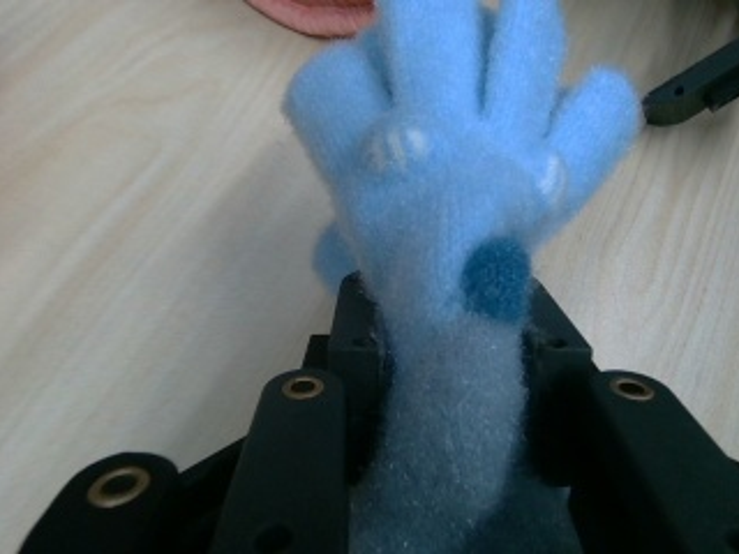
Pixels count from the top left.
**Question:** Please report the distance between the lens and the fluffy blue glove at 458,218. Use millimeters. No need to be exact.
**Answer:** 85 millimetres.

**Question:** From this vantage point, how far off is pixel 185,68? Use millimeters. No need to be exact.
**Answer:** 177 millimetres.

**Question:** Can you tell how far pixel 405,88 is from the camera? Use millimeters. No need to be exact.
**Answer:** 93 millimetres.

